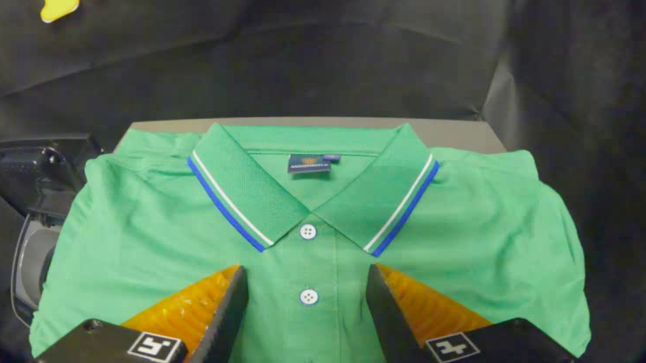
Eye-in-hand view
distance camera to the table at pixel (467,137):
22.6 cm
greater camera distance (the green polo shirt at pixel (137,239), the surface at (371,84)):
the surface at (371,84)
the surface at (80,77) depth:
43.0 cm
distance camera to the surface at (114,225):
14.3 cm
